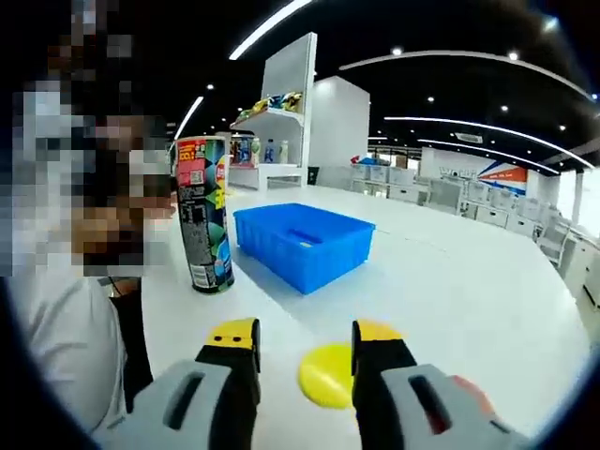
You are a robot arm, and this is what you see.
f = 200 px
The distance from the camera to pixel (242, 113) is 57.1 inches.
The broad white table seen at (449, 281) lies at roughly 10.9 inches from the camera.
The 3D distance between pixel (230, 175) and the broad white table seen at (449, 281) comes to 62.6 inches.
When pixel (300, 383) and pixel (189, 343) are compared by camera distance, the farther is pixel (189, 343).
